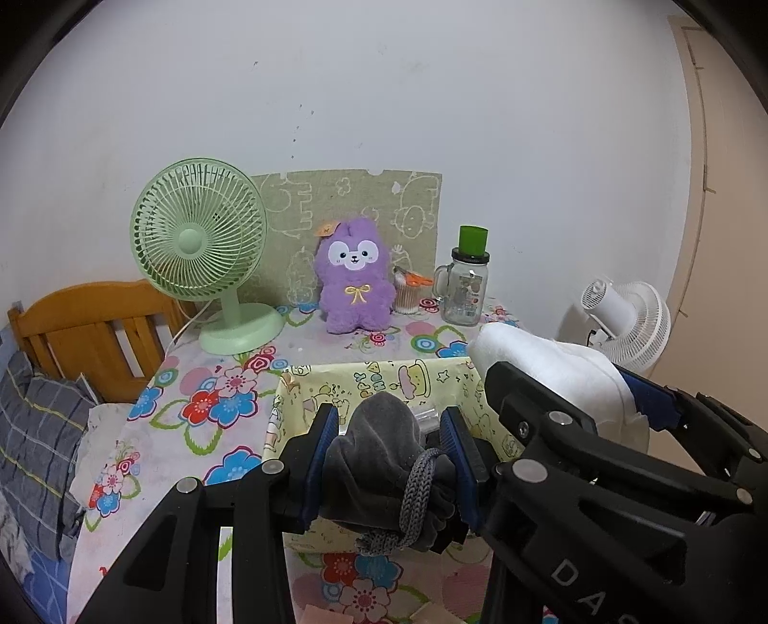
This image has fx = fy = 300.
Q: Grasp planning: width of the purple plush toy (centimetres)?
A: 12.2 cm.
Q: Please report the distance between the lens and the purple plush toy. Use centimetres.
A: 50.6 cm.
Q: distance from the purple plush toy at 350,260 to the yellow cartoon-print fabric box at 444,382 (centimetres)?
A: 29.8 cm.
